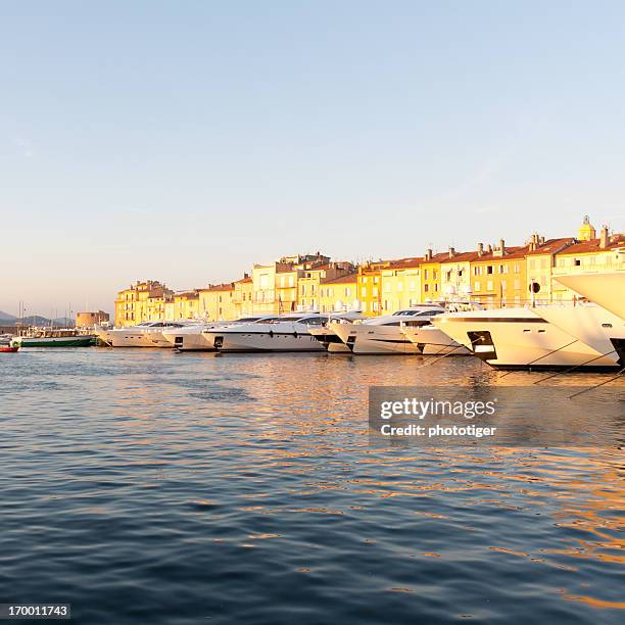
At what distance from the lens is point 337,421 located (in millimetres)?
21297

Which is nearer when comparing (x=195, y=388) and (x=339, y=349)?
(x=195, y=388)

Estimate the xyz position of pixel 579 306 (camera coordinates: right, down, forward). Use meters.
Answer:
(12.63, -0.27, 35.53)

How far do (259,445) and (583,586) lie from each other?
10.00m

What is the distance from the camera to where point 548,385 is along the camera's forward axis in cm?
3238

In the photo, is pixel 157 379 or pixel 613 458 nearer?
pixel 613 458

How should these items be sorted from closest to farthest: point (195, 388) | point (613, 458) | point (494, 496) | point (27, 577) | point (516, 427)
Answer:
point (27, 577), point (494, 496), point (613, 458), point (516, 427), point (195, 388)

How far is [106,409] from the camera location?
82.2ft

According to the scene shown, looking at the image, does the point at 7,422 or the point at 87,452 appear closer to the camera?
the point at 87,452

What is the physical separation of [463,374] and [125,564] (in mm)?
34183

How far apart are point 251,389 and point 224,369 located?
52.0 feet

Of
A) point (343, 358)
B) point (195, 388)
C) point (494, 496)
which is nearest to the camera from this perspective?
point (494, 496)

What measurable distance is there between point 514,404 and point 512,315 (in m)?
14.2

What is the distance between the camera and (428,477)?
13.4 meters

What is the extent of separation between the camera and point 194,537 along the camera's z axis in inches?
378

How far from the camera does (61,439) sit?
1789cm

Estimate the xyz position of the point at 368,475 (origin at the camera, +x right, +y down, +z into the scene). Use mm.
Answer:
(1003, 2935, 13539)

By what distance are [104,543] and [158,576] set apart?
151 cm

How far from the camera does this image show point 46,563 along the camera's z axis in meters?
8.55

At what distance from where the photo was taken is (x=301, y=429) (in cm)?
1977

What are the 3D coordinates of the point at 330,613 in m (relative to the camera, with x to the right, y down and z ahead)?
(0.17, 2.86, 7.15)

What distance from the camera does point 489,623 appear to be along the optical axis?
6.91m

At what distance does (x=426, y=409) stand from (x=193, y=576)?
1726 cm
